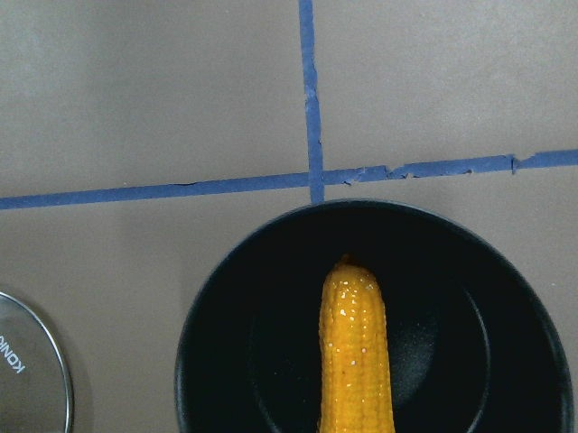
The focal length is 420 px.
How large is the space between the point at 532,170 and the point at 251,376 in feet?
0.741

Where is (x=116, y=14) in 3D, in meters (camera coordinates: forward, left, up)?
(0.341, 0.142, 0.164)

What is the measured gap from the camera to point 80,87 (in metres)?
0.339

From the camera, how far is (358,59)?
29.5 cm

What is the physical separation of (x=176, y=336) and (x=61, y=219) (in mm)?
132

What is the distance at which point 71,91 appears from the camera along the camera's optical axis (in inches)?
13.39

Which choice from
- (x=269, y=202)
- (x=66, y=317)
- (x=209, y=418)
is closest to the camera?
(x=209, y=418)

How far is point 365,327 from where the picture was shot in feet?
0.737

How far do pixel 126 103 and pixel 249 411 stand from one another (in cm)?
24.6

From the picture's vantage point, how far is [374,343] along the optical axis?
0.224m

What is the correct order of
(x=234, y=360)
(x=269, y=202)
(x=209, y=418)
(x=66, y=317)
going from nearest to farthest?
1. (x=209, y=418)
2. (x=234, y=360)
3. (x=269, y=202)
4. (x=66, y=317)

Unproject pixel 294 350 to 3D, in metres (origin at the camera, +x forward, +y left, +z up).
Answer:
(0.281, -0.003, -0.091)

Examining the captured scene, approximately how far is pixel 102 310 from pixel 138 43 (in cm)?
21.1

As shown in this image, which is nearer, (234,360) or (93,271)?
(234,360)

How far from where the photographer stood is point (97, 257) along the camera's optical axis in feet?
1.045

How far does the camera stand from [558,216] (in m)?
0.259

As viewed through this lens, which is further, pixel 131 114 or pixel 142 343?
pixel 131 114

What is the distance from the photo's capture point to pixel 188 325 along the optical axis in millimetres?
208

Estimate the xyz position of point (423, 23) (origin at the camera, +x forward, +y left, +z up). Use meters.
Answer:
(0.289, -0.092, 0.133)

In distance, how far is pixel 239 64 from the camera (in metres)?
0.313

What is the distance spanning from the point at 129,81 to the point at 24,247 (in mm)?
156

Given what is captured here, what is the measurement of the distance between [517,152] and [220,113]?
8.11 inches

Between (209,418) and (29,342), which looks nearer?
(209,418)
